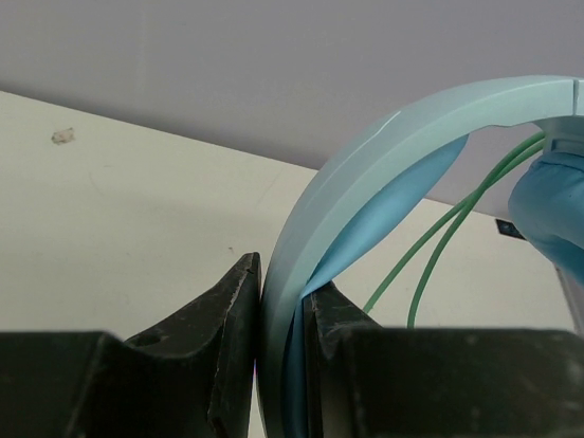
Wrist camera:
- the spot at x=147, y=80 distance to camera (cm): 54.5
- camera range gap the spot at x=477, y=294 over the spot at x=225, y=78 (cm): 10.8
- the spot at x=133, y=220 depth (from camera) (cm): 51.9
- farther of the spot at x=92, y=43 and the spot at x=305, y=174: spot at x=305, y=174
- the spot at x=391, y=190 depth estimate (cm): 11.5
